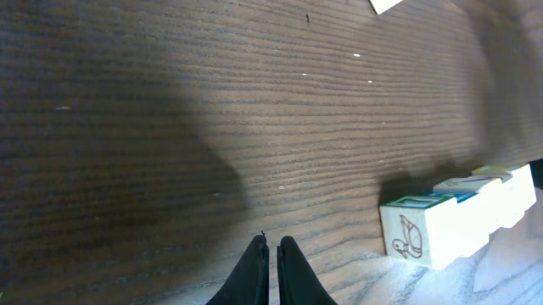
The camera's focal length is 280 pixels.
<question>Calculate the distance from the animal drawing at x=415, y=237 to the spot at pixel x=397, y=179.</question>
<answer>Straight line: 3.9 centimetres.</answer>
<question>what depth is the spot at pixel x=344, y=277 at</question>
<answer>It's 14.2 centimetres away.</answer>
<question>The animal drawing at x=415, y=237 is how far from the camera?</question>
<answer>14.5 centimetres or so.</answer>
